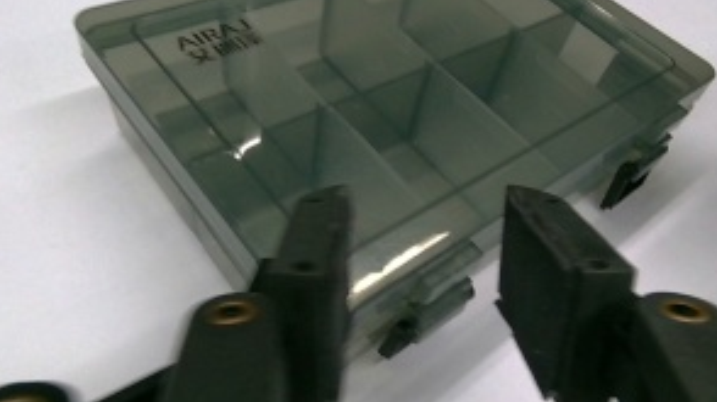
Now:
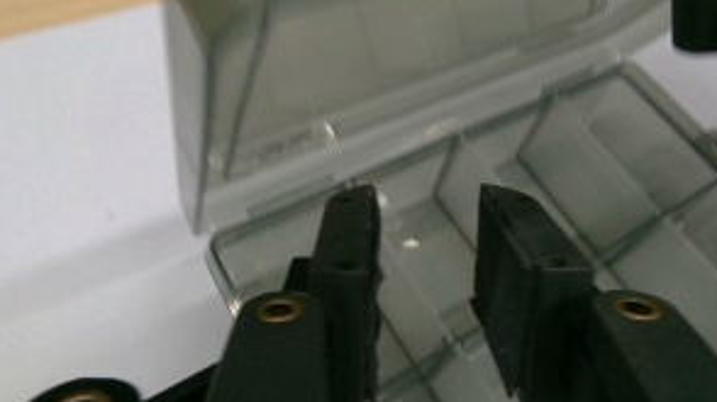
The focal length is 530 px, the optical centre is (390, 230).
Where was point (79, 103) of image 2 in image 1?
out of view
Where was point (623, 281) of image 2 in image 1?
[506, 116]
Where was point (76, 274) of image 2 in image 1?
out of view
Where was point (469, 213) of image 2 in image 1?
[354, 59]
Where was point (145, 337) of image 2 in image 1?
[35, 168]
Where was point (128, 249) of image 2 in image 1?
[17, 101]
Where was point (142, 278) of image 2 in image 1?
[32, 123]
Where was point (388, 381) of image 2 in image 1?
[283, 192]
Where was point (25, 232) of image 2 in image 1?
out of view
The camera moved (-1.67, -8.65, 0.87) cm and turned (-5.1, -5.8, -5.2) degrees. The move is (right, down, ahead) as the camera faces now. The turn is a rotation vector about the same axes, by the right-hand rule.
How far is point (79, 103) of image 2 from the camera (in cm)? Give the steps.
Match in image 1: out of view, so can't triangulate
Depth by eye ≈ 22.7 cm
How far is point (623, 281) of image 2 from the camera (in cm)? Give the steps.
Match in image 1: (506, 116)
Lens distortion: small
Corrected for the turn = (506, 116) rotated by (5.1, 5.8, 5.2) degrees = (580, 76)
Disparity in y = 76 − 281 = -205 px
Pixels from centre = 76 − 230 = -154 px
Depth = (focal length × move down − pixels from centre × move ahead) / disparity = (530 × (-8.65) − (-154) × 0.87) / (-205) = (-4584.5 − (-133.98)) / (-205) = -4450.52 / (-205) = 21.7 cm
